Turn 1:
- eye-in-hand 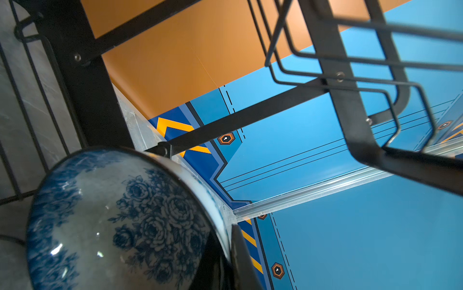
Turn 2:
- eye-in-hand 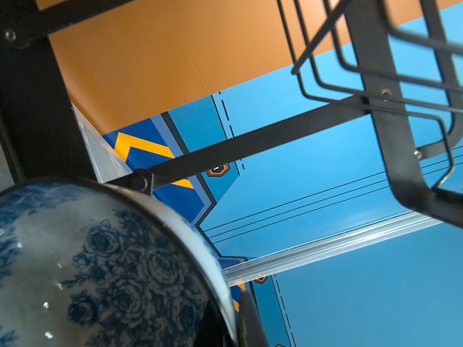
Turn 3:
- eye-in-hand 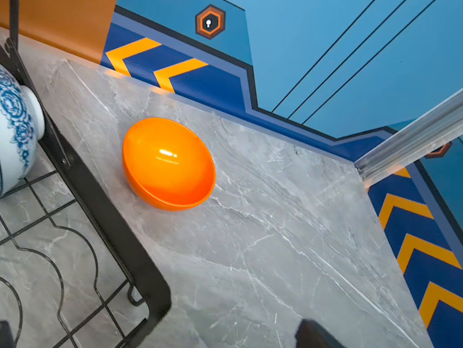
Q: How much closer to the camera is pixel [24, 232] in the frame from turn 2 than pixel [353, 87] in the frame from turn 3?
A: 46.7 cm
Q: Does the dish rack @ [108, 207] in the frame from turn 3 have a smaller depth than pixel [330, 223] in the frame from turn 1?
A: yes
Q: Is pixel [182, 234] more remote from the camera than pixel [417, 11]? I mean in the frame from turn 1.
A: no
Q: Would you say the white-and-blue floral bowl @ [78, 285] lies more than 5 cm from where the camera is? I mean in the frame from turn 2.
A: yes
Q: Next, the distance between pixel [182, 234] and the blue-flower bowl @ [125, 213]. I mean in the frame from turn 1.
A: 4.4 cm
